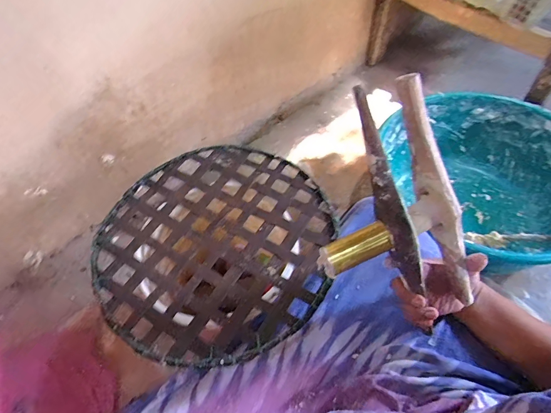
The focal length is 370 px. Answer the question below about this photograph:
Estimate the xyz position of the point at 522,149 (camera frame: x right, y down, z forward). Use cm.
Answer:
(57.0, -13.2, 84.3)

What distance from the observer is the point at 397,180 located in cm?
91.0

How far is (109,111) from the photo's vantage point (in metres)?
0.672

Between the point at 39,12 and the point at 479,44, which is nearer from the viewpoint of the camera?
the point at 39,12

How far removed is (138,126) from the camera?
72.8 cm

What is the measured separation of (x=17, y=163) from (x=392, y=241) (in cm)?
61.0

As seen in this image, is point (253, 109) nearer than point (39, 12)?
No

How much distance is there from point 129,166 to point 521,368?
734mm

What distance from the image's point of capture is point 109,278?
506mm

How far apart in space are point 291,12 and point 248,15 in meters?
0.133

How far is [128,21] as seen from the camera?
60.9 cm

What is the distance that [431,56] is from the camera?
1271 mm

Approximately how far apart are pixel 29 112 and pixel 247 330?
484 millimetres

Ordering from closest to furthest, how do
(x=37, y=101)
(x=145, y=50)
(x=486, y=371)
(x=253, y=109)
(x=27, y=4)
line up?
1. (x=486, y=371)
2. (x=27, y=4)
3. (x=37, y=101)
4. (x=145, y=50)
5. (x=253, y=109)

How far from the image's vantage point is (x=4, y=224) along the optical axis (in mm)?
653

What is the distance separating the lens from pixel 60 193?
69.0 cm

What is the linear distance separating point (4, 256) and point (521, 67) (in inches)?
57.00

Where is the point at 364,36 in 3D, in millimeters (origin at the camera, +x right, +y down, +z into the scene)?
(272, -517, 1111)

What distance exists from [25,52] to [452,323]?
716 mm

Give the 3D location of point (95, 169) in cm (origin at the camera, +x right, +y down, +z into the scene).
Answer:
(-35.1, -7.1, 71.2)

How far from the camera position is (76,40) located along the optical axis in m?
0.573

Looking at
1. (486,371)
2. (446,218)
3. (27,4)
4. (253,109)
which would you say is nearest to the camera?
(446,218)

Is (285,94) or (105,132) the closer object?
(105,132)
